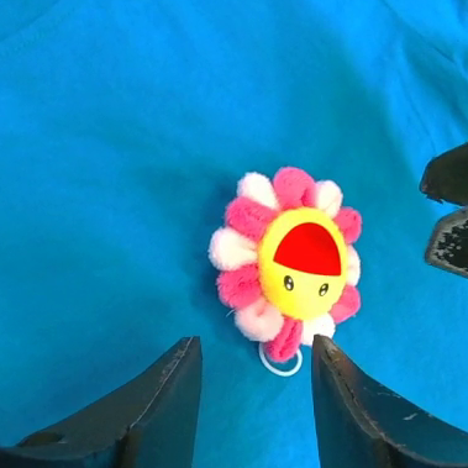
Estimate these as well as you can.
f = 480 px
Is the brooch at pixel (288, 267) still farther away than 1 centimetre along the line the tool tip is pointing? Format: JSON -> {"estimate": true}
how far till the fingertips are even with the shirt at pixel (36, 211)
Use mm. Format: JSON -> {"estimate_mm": 31}
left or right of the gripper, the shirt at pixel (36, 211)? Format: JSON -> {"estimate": "left"}
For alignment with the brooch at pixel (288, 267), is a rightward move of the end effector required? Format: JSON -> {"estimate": true}
